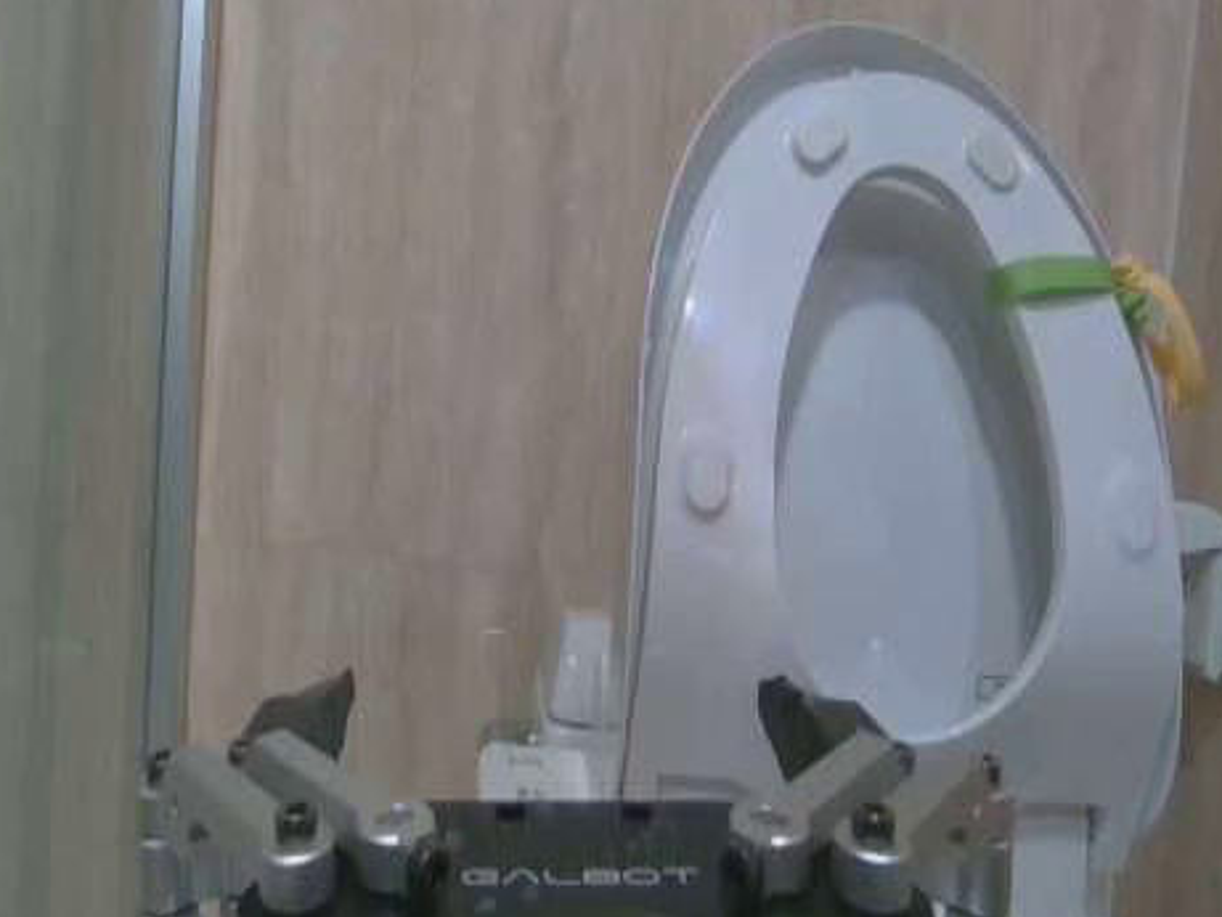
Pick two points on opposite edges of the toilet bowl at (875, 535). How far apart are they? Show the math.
Physical span ≈ 36.1 cm
Edge pixels: (637, 521), (1177, 554)
Span in pixels = √((1177 − 637)² + (554 − 521)²) = 541 px
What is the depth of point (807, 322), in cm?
64.6
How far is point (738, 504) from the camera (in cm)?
55.9
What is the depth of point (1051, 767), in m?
0.57
